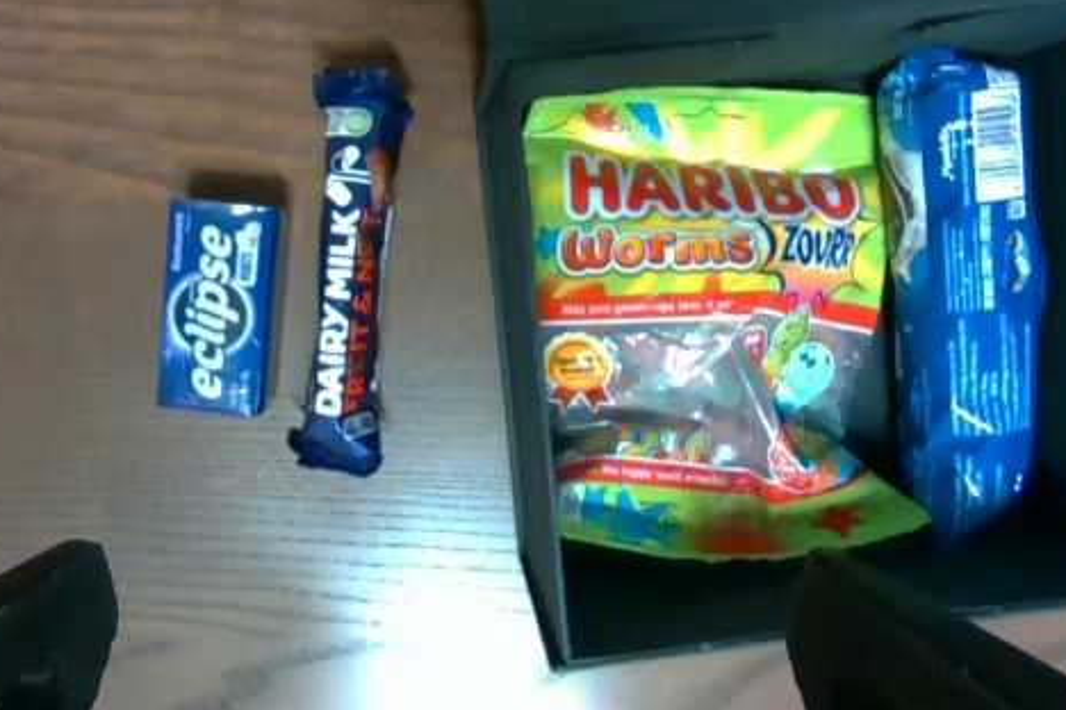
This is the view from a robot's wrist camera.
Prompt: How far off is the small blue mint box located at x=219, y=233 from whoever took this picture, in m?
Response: 0.261 m

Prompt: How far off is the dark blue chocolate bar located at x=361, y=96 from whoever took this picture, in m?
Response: 0.256 m

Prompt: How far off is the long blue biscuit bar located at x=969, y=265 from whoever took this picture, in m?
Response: 0.248 m

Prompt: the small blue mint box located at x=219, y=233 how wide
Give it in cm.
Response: 3.8 cm

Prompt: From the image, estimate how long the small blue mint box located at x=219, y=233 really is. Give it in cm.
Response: 7.5 cm

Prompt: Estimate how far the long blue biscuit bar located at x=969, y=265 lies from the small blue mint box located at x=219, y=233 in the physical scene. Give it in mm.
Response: 257 mm

